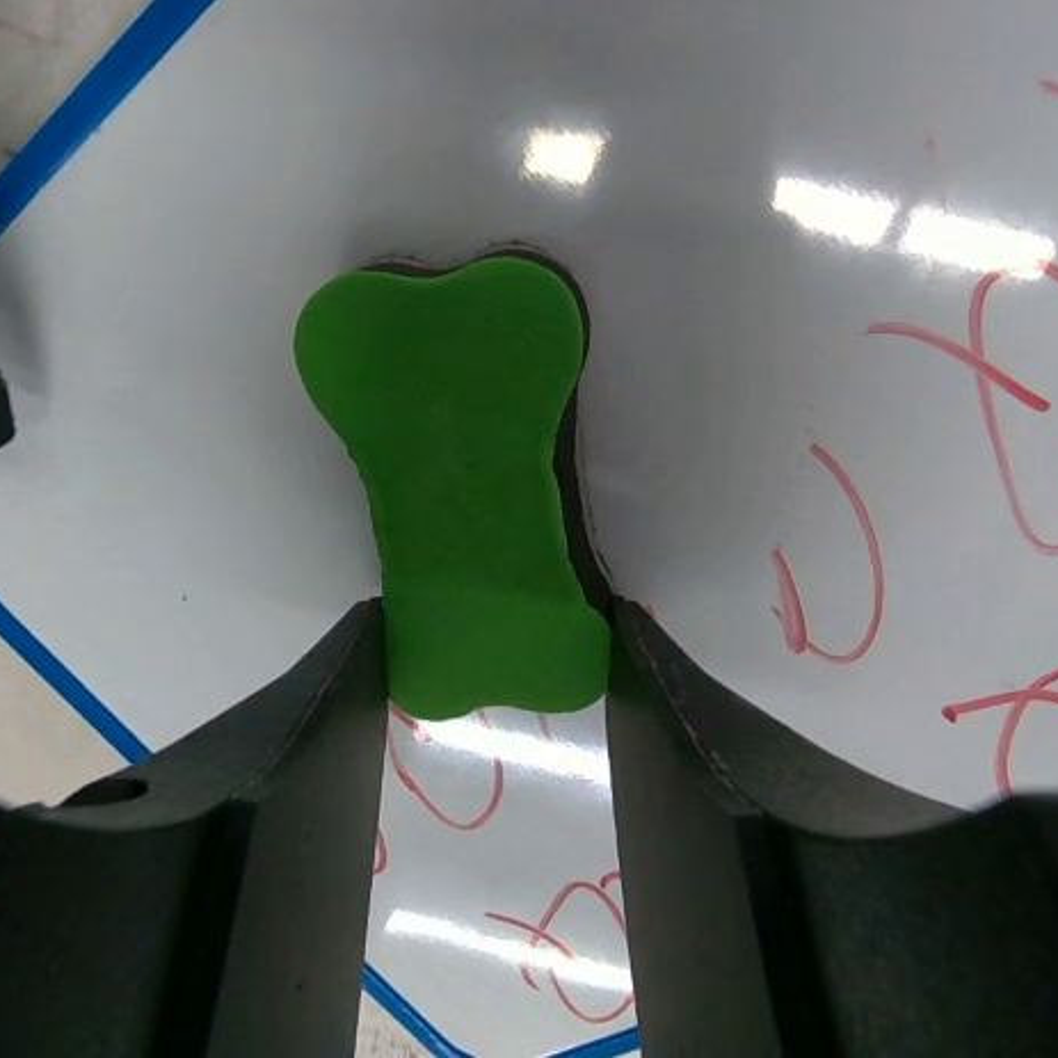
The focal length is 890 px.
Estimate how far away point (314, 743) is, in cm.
8.8
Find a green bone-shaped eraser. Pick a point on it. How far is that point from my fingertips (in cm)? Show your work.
Where the fingertips would meet: at (492, 619), depth ≈ 14.9 cm
Green bone-shaped eraser: at (446, 462), depth ≈ 14.2 cm
Forward = object depth - fingertip depth = 14.2 - 14.9 = -0.7 cm
Right of the fingertips ≈ -0.7 cm
Down from the fingertips ≈ -2.6 cm
Total distance = sqrt(forward^2 + right^2 + down^2) = sqrt((-0.7)^2 + (-0.7)^2 + (-2.6)^2) = 2.8 cm
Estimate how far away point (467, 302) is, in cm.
13.3
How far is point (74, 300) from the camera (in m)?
0.161
